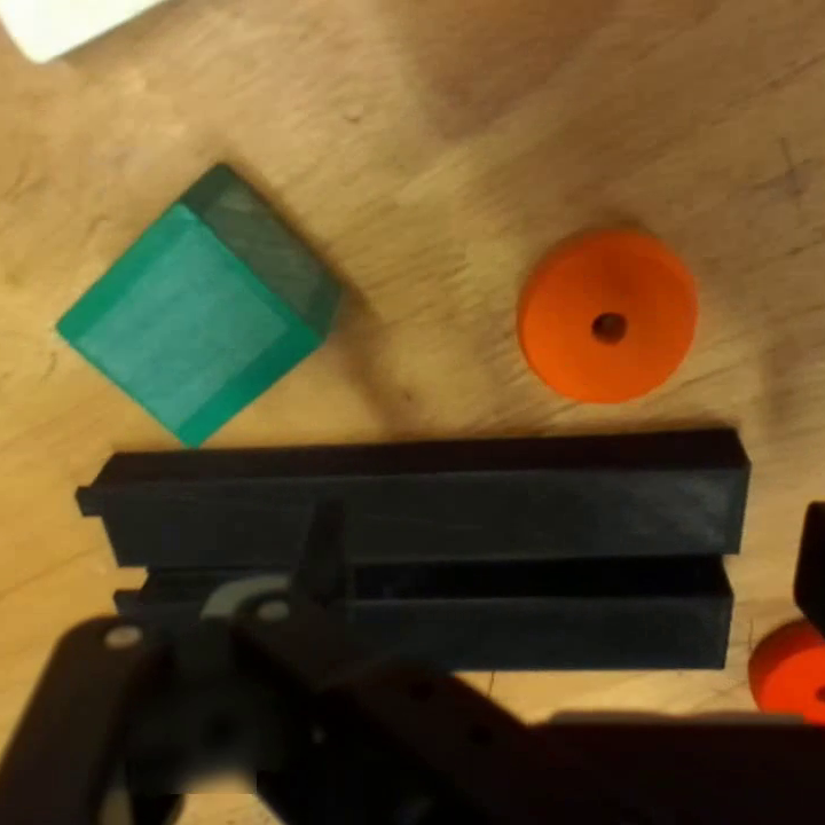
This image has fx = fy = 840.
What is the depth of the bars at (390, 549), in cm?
19.6
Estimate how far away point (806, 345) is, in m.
0.18
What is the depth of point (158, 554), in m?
0.20
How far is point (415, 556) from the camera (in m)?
0.20
